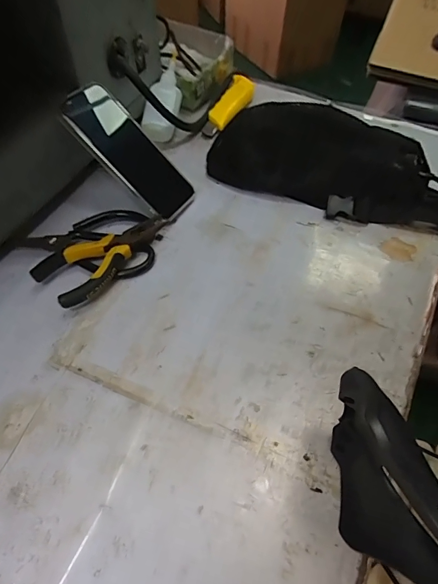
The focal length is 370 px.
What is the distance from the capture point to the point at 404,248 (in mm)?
478

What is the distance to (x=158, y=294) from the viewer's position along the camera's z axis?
0.415 meters

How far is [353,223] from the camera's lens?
498 mm

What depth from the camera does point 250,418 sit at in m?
0.322

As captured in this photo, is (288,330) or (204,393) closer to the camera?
(204,393)

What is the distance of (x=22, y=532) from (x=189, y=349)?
214 millimetres

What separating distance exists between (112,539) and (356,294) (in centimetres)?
34.7

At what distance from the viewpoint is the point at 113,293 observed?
1.372 feet

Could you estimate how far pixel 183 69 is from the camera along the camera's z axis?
0.682 m

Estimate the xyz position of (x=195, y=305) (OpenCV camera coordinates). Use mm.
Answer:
(-26, 19, 407)

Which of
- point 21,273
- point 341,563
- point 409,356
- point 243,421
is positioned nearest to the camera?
point 341,563

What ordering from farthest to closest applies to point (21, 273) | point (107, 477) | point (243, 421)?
point (21, 273) > point (243, 421) > point (107, 477)

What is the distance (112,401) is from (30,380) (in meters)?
0.085

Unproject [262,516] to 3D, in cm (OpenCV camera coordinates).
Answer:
(3.5, 18.1, 26.3)

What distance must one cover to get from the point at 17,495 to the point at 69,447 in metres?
0.054

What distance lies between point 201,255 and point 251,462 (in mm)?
252

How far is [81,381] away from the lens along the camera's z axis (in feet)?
1.132

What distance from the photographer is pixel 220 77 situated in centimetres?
70.9

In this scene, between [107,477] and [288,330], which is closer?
[107,477]

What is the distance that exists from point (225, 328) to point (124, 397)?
12.4 centimetres

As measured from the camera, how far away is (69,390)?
1.111 feet

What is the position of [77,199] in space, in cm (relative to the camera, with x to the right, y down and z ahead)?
(-19.0, -11.4, 53.4)

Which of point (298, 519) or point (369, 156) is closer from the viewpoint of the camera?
point (298, 519)
